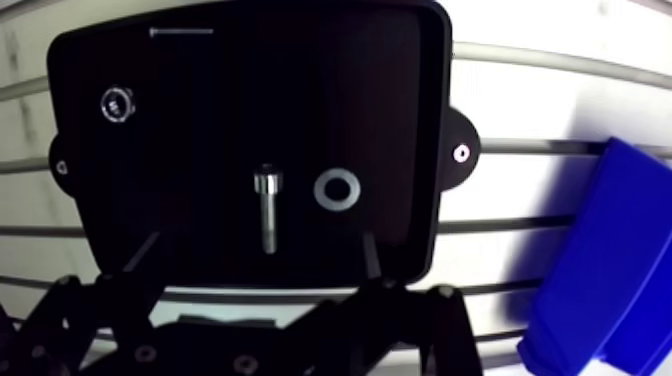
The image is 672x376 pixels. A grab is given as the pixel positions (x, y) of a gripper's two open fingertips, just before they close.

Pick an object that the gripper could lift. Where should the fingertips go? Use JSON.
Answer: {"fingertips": [[106, 68], [136, 136]]}

